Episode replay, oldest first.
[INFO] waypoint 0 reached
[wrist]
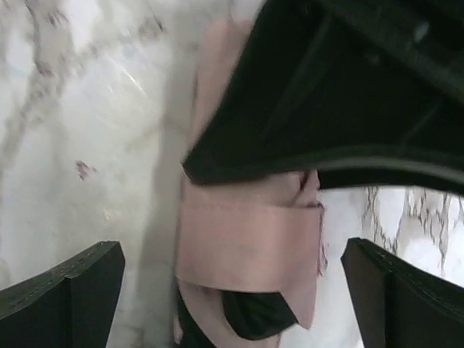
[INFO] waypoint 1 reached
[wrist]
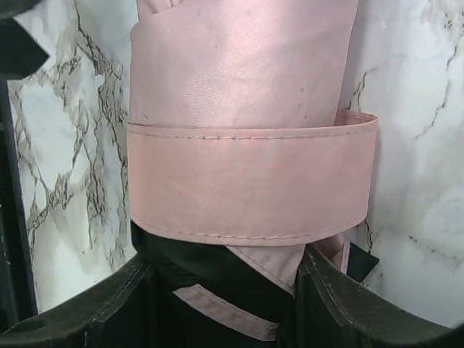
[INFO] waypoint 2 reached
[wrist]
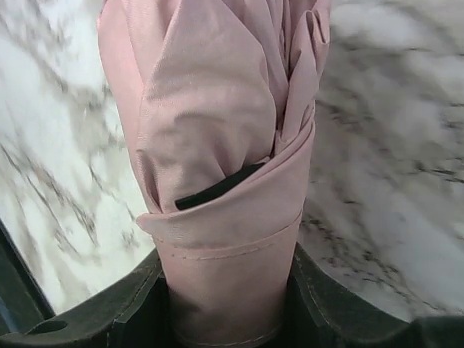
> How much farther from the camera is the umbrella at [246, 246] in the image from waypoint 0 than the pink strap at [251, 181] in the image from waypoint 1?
0.050 m.
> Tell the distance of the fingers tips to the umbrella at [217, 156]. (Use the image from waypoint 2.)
0.067 m.
